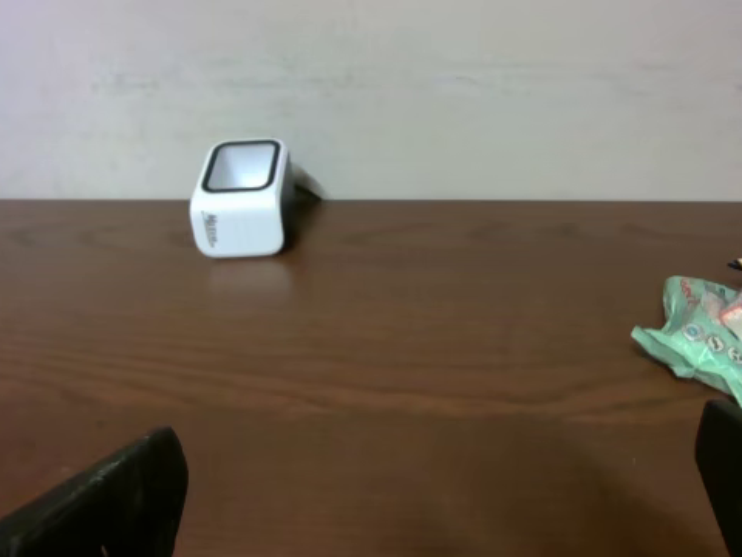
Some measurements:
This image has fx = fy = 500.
Input: Can you confirm the teal packet near 694,342 lies to the right of the end effector?
Output: Yes.
Input: Quick one: depth of the teal packet near 694,342 (inches)?
Output: 13.1
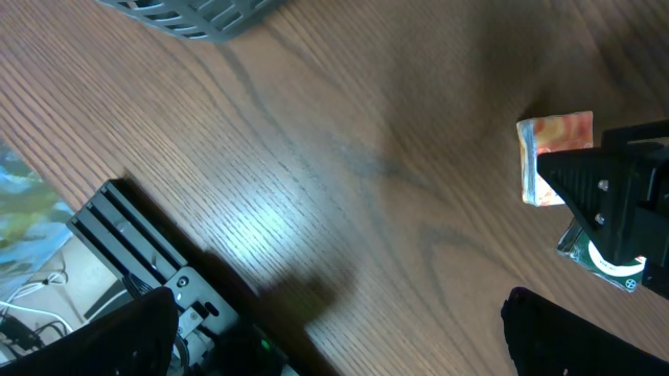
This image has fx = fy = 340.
Input: Can you confirm the teal packet lies to the right of the end effector?
Output: Yes.
Input: Quick one: depth of the teal packet (inches)?
Output: 11.6
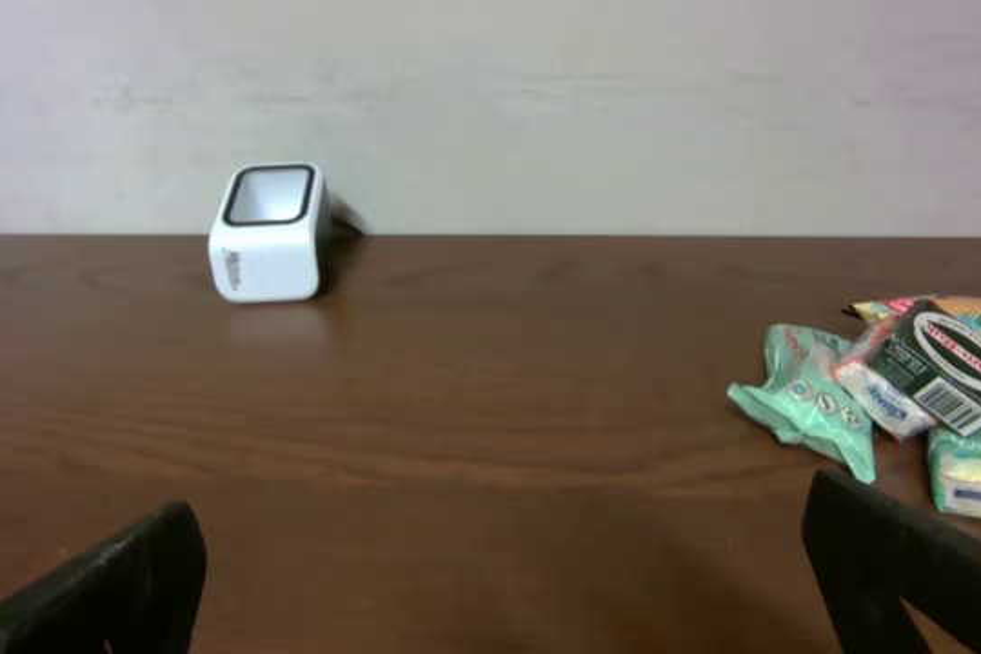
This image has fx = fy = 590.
Input: Can you confirm the teal packet near 802,406 lies to the right of the end effector?
Output: Yes.
Input: Quick one: depth of the teal packet near 802,406 (inches)?
Output: 13.1
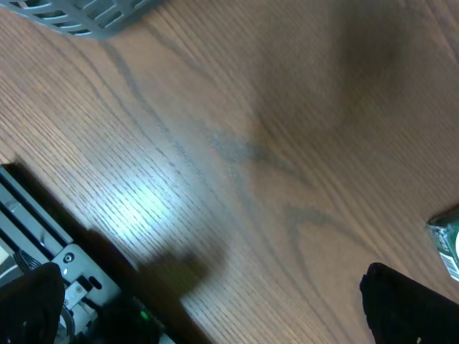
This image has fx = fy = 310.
Input: Can you confirm the barcode lies to the right of the end effector?
Output: Yes.
Input: Quick one: depth of the barcode (inches)?
Output: 11.7
